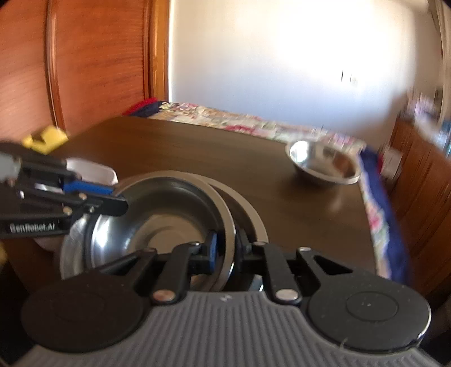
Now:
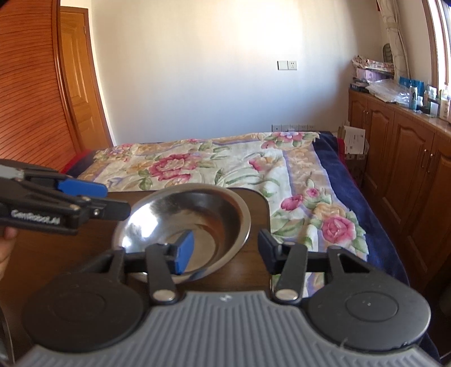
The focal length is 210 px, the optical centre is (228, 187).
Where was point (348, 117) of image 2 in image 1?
[390, 141]
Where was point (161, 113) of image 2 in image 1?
[224, 85]
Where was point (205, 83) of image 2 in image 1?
[273, 71]
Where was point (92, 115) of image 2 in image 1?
[157, 69]
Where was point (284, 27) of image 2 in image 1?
[356, 44]
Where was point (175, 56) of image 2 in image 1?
[252, 39]
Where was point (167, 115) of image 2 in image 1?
[230, 89]
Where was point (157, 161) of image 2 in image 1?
[224, 126]
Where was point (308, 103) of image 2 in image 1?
[359, 117]
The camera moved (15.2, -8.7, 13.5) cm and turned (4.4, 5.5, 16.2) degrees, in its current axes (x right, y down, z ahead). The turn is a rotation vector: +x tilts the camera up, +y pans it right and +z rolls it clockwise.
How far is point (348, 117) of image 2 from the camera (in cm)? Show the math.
In image 1: (390, 141)
Lens distortion: too large to triangulate
Estimated depth ≈ 153.3 cm
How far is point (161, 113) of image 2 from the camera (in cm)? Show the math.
In image 1: (224, 85)
Lens distortion: too large to triangulate
Estimated depth ≈ 180.2 cm
